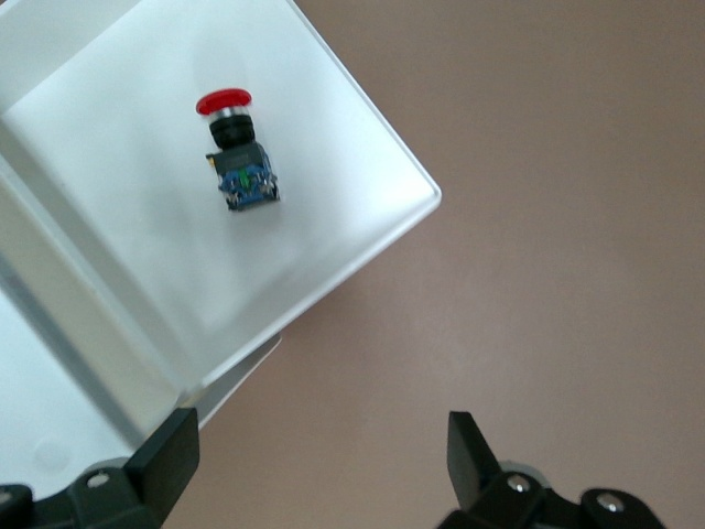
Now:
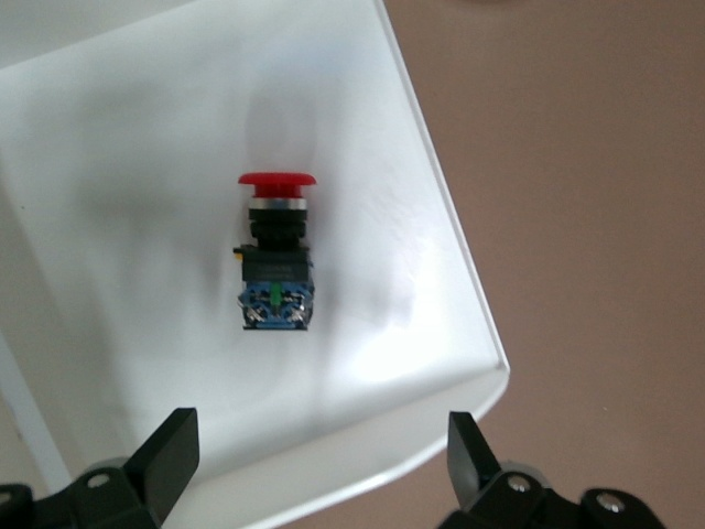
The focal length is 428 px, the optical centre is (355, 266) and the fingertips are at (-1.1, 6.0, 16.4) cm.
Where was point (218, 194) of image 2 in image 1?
[190, 129]
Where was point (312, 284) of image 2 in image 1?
[269, 166]
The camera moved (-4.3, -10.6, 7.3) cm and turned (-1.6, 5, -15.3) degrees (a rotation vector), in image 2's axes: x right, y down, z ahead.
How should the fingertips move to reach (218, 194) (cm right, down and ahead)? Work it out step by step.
Same point in image 1: (190, 129)
Lens distortion: small
Corrected for the turn = (190, 129) rotated by (1.6, -5, 15.3) degrees = (190, 65)
Disparity in y = 65 - 194 = -129 px
Pixels from centre = 65 - 266 = -201 px
Depth = (focal length * move down - pixels from centre * move ahead) / disparity = (428 * (-10.6) - (-201) * 7.3) / (-129) = (-4536.8 - (-1467.3)) / (-129) = -3069.5 / (-129) = 23.8 cm
Right of the camera = (x - centre x) * depth / focal length = (218 - 355) * 23.8 / 428 = -7.6 cm
Down from the camera = (y - centre y) * depth / focal length = (194 - 266) * 23.8 / 428 = -4.0 cm
From the fingertips = (right, down, depth) - fingertips = (-7.6, -4.0, 23.8) - (-1.1, 6.0, 16.4) = (-6.5, -10.0, 7.4) cm
Would closing now pinch that exact spot? no
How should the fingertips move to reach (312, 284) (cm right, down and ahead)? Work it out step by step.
Same point in image 1: (269, 166)
Lens distortion: small
Corrected for the turn = (269, 166) rotated by (1.6, -5, 15.3) degrees = (261, 127)
Disparity in y = 127 - 284 = -157 px
Pixels from centre = 127 - 266 = -139 px
Depth = (focal length * move down - pixels from centre * move ahead) / disparity = (428 * (-10.6) - (-139) * 7.3) / (-157) = (-4536.8 - (-1014.7)) / (-157) = -3522.1 / (-157) = 22.4 cm
Right of the camera = (x - centre x) * depth / focal length = (312 - 355) * 22.4 / 428 = -2.3 cm
Down from the camera = (y - centre y) * depth / focal length = (284 - 266) * 22.4 / 428 = 0.9 cm
From the fingertips = (right, down, depth) - fingertips = (-2.3, 0.9, 22.4) - (-1.1, 6.0, 16.4) = (-1.2, -5.1, 6.0) cm
Would closing now pinch that exact spot? no
